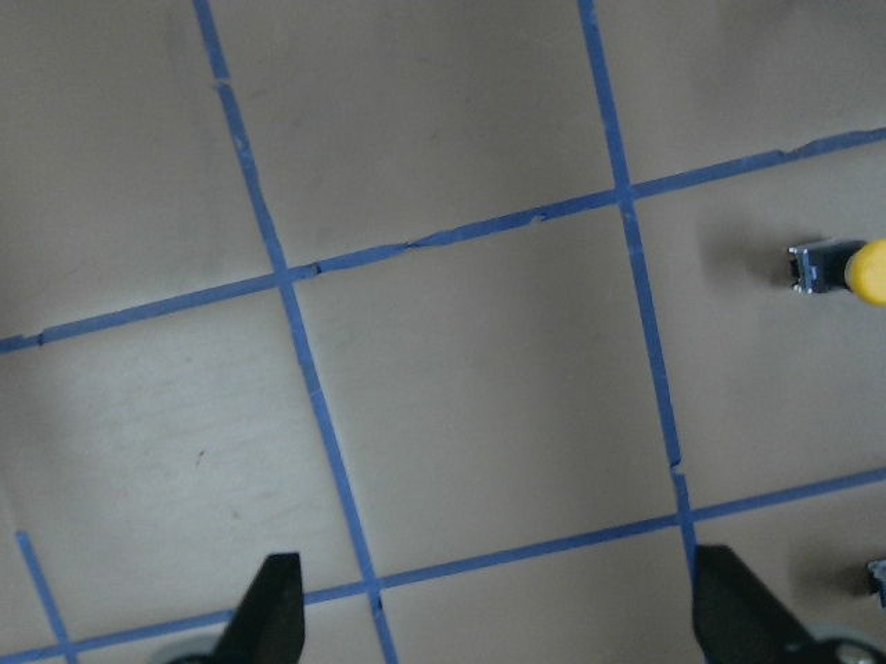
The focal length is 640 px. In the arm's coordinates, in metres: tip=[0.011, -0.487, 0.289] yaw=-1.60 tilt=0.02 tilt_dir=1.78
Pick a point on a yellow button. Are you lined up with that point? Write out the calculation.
Yellow button: at (865, 269)
Going straight down, the gripper lands at: (471, 366)
Offset right in the picture: about 0.220 m
Offset up in the picture: about 0.064 m
Picture right, in the arm's axes = (cos(yaw), sin(yaw)) = (cos(-1.60), sin(-1.60)) = (-0.029, -1.000)
Picture up, in the arm's axes = (-sin(yaw), cos(yaw)) = (1.000, -0.029)
Move = offset right * picture right + offset up * picture up = 0.220 * (-0.029, -1.000) + 0.064 * (1.000, -0.029) = (0.058, -0.222) m
Target = tip + move = (0.011, -0.487) + (0.058, -0.222) = (0.069, -0.709) m
Distance to move = sqrt(0.058^2 + (-0.222)^2) = 0.229 m
Lined up (within 0.02 m)? 0.229 >= 0.02, so no
